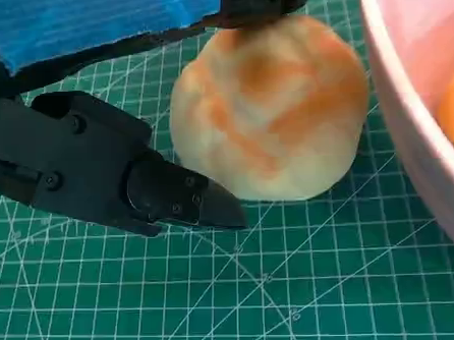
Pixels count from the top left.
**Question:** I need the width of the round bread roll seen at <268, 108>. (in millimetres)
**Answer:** That'd be about 74 millimetres.

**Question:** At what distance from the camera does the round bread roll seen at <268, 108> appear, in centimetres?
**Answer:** It's roughly 13.8 centimetres from the lens.

